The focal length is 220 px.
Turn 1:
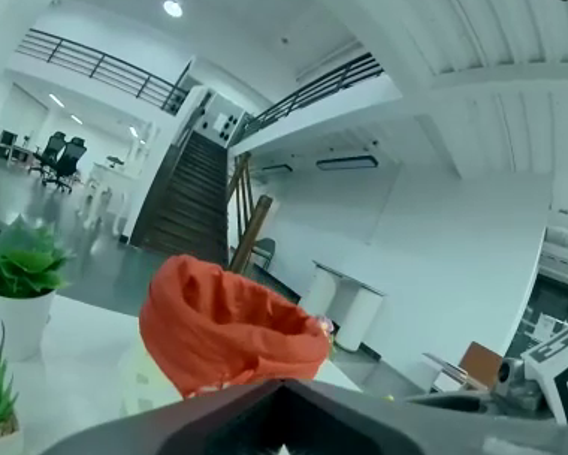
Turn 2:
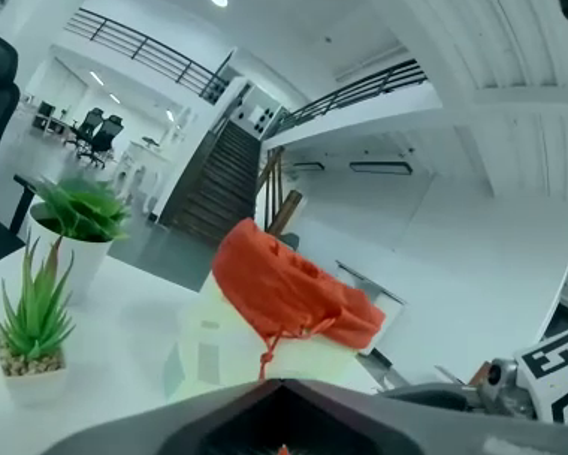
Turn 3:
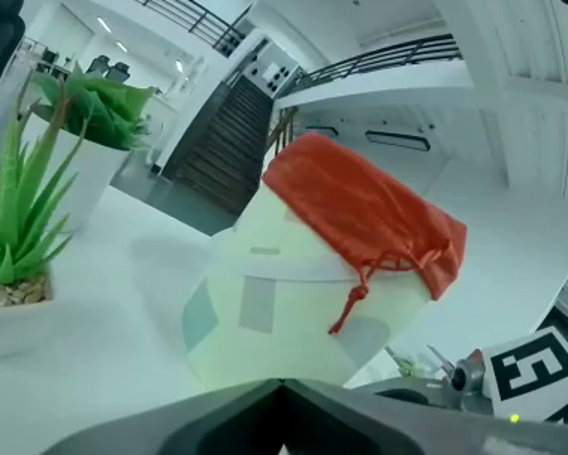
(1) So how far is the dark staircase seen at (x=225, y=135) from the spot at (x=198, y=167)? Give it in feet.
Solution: 2.9 feet
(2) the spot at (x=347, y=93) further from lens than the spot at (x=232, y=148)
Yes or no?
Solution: no
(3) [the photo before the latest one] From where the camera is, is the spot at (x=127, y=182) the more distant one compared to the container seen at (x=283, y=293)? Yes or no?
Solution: yes
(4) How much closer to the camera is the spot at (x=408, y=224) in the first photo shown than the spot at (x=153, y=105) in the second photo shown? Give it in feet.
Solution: 5.9 feet
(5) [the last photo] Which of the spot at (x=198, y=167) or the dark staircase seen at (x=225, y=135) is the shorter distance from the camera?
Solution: the spot at (x=198, y=167)
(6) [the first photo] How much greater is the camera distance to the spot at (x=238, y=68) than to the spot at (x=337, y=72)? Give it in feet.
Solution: 5.6 feet
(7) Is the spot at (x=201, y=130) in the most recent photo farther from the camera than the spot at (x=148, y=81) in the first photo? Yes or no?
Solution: no
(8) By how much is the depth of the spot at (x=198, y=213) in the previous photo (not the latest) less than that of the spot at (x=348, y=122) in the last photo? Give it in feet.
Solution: 2.4 feet
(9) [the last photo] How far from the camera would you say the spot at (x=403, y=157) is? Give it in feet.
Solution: 10.1 feet
